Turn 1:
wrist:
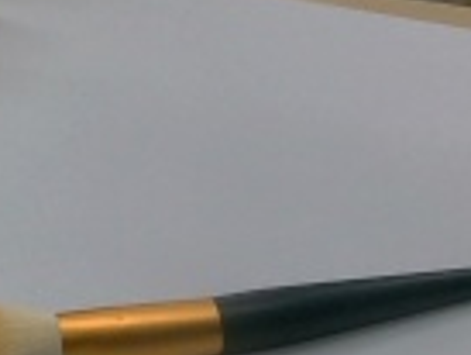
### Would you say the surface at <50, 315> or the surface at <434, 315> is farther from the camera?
surface at <434, 315>

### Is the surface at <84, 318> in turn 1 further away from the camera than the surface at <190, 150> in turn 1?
no

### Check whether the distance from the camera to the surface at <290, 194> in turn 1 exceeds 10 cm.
yes

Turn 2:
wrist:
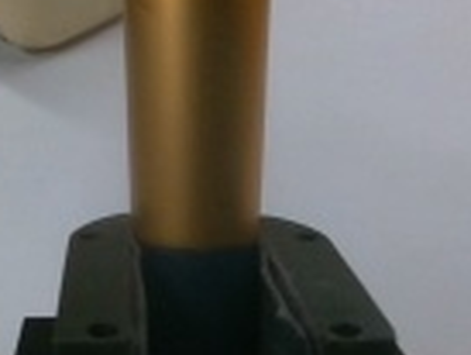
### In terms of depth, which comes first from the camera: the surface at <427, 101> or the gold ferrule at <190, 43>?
gold ferrule at <190, 43>

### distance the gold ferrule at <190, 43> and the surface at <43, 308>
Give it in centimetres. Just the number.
16.7

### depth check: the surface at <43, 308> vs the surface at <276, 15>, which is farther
surface at <276, 15>

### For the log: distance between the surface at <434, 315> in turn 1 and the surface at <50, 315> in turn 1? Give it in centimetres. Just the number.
12.0

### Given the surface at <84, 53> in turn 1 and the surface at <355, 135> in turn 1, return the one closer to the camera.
surface at <355, 135> in turn 1

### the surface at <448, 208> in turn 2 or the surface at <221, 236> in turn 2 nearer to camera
surface at <221, 236> in turn 2

